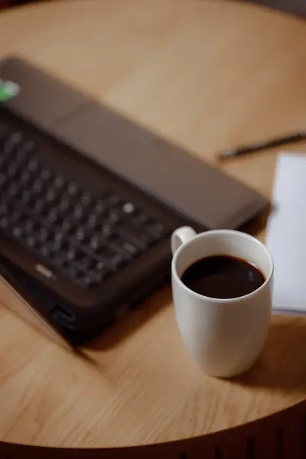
Of the white ceramic mug and the black coffee, name the bigger one.
The white ceramic mug
Measure the width of the white ceramic mug from the image.
8.0cm
Please tell me the depth of the black coffee as seen from the camera.
87.3cm
